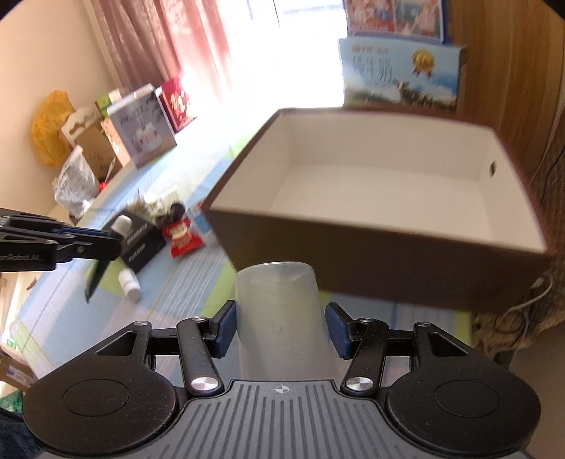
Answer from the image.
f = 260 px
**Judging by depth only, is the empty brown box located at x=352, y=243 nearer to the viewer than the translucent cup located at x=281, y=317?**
No.

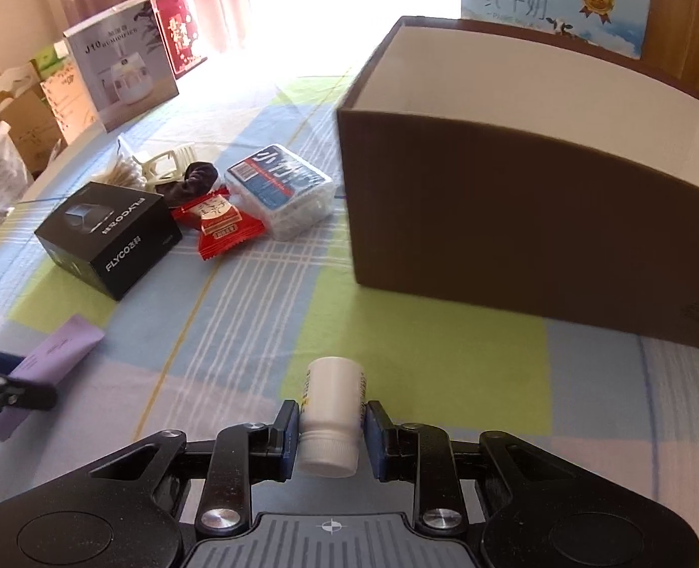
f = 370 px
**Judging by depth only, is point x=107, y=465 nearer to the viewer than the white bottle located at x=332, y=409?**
Yes.

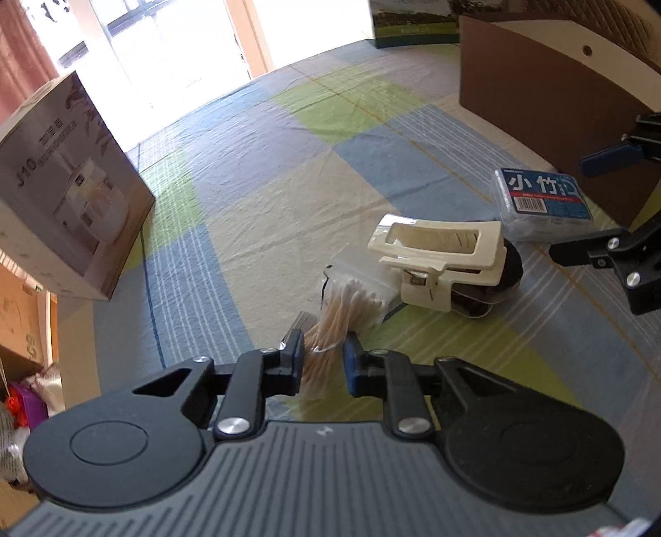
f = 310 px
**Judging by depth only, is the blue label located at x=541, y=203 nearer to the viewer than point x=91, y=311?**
Yes.

